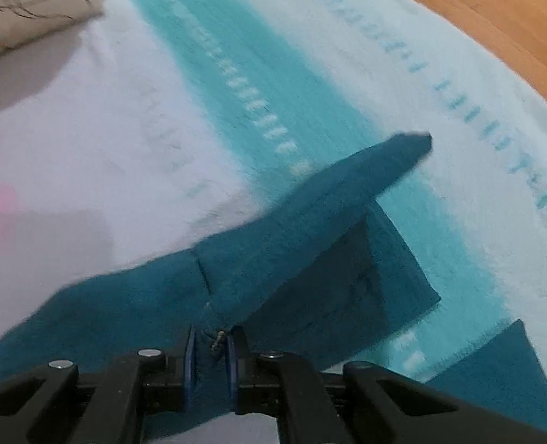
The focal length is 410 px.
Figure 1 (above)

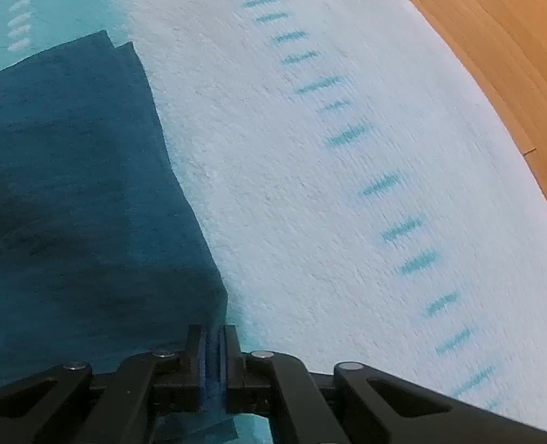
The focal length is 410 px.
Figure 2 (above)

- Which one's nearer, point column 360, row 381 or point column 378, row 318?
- Point column 360, row 381
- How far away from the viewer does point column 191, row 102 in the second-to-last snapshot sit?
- Around 33.7 centimetres
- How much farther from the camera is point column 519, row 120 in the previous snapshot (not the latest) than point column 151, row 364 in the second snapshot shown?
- 20.4 centimetres
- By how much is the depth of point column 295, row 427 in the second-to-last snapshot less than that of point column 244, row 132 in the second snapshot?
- 12.9 centimetres
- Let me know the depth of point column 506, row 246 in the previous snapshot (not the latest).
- Around 24.2 centimetres
